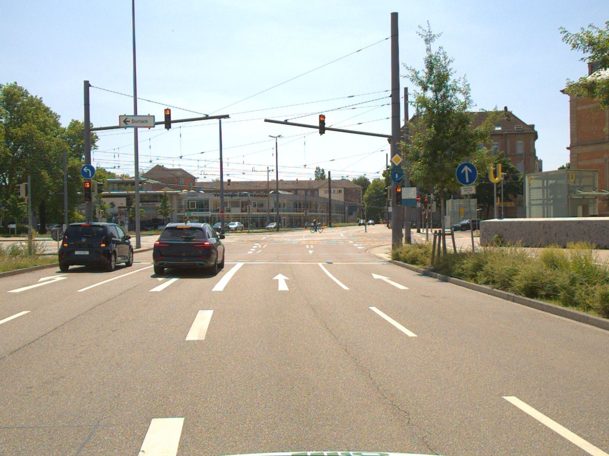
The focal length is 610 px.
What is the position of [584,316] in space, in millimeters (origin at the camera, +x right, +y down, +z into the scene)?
(4492, 1360, 9847)

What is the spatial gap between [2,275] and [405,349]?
1292cm

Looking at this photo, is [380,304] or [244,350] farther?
[380,304]

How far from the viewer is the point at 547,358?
7138 mm

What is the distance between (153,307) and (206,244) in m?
6.56

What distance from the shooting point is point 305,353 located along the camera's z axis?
7.37m

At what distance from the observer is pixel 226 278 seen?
17264mm

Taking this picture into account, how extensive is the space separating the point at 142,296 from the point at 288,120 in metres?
16.6

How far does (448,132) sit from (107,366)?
16.1m

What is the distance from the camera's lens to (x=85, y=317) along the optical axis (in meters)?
9.85

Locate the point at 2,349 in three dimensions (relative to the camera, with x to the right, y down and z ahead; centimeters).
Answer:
(-362, 139, 738)

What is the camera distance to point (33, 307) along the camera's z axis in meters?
10.9

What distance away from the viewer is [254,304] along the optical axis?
459 inches

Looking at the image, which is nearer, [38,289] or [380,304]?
[380,304]

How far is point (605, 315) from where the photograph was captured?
9700mm

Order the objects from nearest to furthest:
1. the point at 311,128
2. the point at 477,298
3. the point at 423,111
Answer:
the point at 477,298 → the point at 423,111 → the point at 311,128

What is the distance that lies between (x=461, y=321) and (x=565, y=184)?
3182 cm

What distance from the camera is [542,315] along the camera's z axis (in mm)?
10513

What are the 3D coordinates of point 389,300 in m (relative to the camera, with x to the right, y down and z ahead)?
(1.71, 1.39, 12.31)

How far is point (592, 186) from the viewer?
39.2m

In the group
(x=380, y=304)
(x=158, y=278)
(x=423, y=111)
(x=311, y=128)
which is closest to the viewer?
(x=380, y=304)

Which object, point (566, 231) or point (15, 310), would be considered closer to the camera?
point (15, 310)

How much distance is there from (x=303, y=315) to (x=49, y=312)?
425cm
